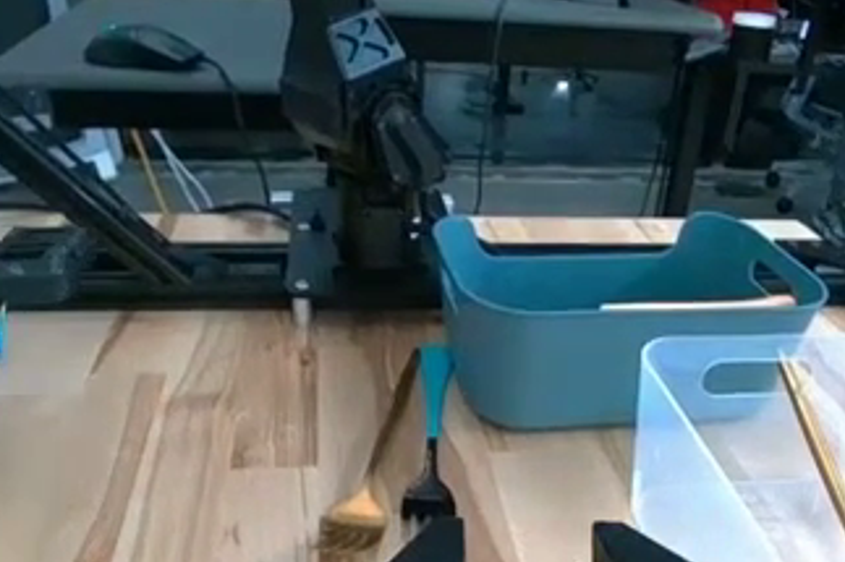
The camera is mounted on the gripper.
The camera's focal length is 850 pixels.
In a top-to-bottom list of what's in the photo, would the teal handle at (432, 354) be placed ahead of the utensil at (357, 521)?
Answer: yes
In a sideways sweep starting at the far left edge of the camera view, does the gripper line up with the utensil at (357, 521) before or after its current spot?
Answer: before
